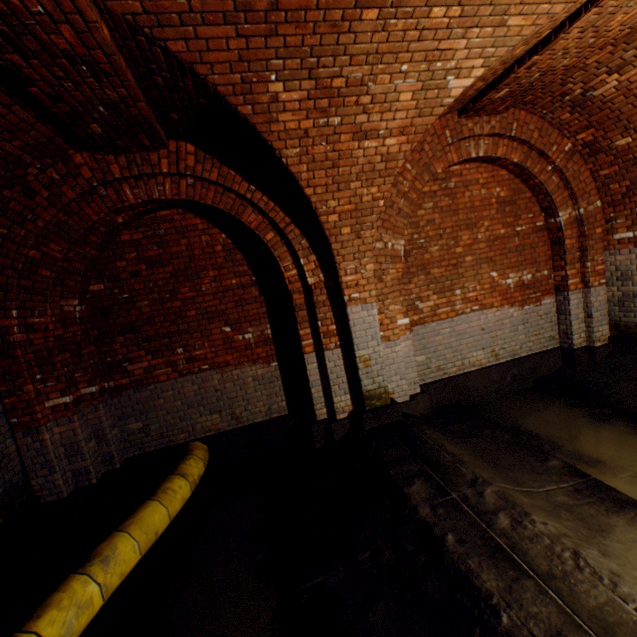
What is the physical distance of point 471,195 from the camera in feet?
18.2

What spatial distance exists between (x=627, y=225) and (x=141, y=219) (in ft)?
25.6

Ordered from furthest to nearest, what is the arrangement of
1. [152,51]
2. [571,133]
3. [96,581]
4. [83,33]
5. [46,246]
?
[571,133] → [46,246] → [96,581] → [152,51] → [83,33]

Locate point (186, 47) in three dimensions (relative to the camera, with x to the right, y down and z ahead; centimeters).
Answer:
(-104, -214, 251)

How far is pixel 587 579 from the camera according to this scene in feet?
7.03

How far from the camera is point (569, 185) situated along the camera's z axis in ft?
17.9

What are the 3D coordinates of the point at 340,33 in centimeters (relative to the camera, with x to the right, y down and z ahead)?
(19, -242, 270)

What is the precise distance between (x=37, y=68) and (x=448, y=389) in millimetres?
6380

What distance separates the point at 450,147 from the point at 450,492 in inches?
192

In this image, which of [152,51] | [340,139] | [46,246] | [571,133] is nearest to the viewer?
[152,51]

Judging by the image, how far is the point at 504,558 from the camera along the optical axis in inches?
94.1

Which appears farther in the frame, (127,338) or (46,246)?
(127,338)

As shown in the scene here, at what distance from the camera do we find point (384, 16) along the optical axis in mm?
2654

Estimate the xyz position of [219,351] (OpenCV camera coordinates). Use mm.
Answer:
(-1609, 542, 5176)

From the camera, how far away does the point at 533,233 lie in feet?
19.3

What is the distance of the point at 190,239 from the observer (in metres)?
4.93

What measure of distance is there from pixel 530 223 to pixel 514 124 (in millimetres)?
1729

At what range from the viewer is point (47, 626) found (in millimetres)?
2377

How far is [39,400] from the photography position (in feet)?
13.4

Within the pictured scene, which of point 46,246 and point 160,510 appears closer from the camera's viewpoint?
point 160,510

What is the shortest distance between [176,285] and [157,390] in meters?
1.69

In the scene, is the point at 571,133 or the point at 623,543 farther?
the point at 571,133

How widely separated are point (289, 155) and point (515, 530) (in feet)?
13.7
